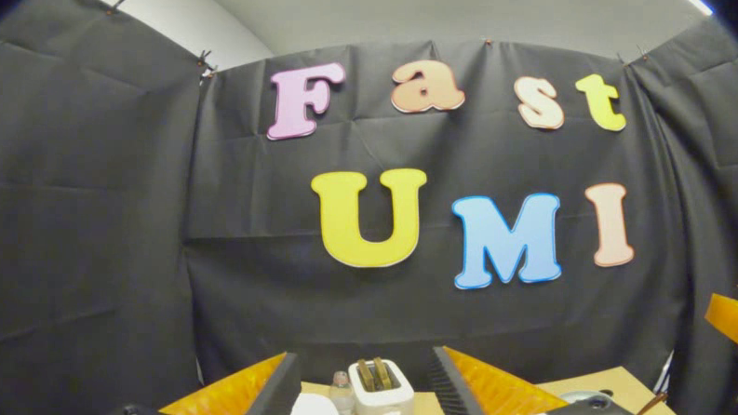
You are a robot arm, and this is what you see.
Has the white toaster @ (381, 397) got more than 30 cm of space between it and the camera?
Answer:
yes
Say whether the spot at pixel (562, 37) sits closer to the lens than the spot at pixel (242, 353) does.
Answer:
no
Depth ordering question: the spot at pixel (435, 207) in front of the spot at pixel (488, 384) relative to the camera?
Answer:
no
Looking at this photo, what's the depth of the spot at pixel (225, 172) in centimetres?
Answer:
approx. 101.9 cm
the camera and the spot at pixel (166, 148) less than 200 cm apart?
Answer:
yes
The white toaster @ (381, 397) to the spot at pixel (562, 37), how far in centimetres?
Answer:
approx. 310.9 cm
